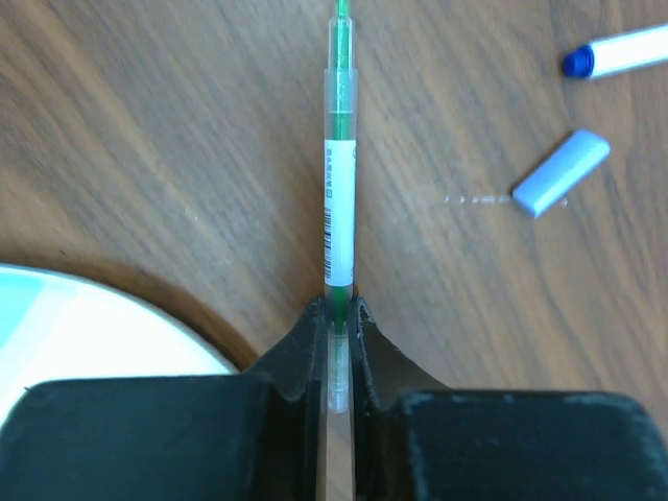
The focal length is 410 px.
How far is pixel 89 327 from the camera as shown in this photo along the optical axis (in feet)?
0.46

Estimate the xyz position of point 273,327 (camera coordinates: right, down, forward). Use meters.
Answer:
(-0.026, 0.026, 0.153)

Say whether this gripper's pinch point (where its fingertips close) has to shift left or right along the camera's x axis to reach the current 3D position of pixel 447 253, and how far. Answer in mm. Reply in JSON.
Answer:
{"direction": "right", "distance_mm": 39}

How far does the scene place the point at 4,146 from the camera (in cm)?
12.9

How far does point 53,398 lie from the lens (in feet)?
0.11

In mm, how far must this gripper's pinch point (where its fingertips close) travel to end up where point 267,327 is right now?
28

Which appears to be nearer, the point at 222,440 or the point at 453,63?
the point at 222,440

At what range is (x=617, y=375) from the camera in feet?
0.56

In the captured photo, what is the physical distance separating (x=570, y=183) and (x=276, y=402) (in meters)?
0.13

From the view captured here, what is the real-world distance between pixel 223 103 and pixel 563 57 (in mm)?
110

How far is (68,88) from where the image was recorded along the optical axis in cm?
12.5

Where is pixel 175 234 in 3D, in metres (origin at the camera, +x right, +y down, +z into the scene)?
(-0.057, -0.008, 0.141)

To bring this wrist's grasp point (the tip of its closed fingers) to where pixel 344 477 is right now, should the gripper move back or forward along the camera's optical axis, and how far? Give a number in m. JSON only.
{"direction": "forward", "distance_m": 0.028}

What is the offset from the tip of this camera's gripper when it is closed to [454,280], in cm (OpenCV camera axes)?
(4.3, -0.9, 0.3)

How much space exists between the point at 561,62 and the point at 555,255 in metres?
0.07

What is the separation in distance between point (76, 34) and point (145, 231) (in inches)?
2.42

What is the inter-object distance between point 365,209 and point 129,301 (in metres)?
0.08

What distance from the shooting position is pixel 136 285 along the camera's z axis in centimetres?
14.5

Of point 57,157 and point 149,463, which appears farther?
point 57,157

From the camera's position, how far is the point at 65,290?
0.13m

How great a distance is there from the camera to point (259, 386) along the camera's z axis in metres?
0.04

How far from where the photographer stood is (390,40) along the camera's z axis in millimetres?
126

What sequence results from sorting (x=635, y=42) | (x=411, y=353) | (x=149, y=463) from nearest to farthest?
(x=149, y=463), (x=635, y=42), (x=411, y=353)

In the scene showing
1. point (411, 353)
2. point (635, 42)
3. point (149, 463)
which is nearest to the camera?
point (149, 463)

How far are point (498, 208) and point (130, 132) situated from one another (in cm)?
12.5

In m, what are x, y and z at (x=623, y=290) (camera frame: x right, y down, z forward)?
(0.110, 0.013, 0.158)

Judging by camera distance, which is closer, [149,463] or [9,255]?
[149,463]
